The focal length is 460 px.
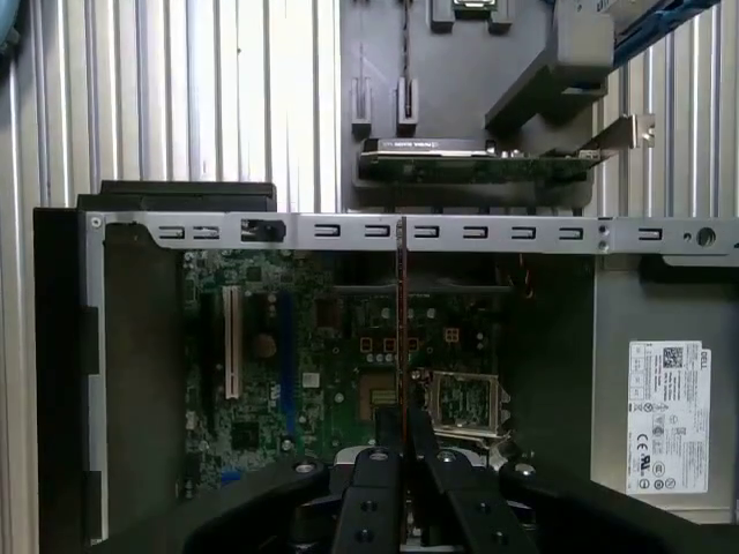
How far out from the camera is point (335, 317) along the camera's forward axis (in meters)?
0.362

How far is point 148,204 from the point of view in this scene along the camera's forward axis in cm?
21.8

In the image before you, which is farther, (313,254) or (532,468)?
(313,254)

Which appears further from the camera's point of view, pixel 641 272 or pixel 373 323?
pixel 373 323

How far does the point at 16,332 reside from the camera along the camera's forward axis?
363 millimetres

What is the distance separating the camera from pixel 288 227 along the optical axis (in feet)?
0.666

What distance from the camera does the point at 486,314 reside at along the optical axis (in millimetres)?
368

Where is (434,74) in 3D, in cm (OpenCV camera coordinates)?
(5.1, -16.6, 36.2)

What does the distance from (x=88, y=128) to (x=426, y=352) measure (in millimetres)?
324

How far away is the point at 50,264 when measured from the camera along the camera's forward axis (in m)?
0.200

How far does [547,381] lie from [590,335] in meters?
0.062

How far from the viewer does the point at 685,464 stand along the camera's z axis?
0.751ft

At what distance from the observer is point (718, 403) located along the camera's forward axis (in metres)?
0.228

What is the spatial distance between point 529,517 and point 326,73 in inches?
13.90

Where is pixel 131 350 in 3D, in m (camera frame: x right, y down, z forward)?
(-0.131, 0.037, 0.248)

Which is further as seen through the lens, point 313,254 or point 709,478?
point 313,254

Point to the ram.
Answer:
(401,322)

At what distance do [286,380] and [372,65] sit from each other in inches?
10.21
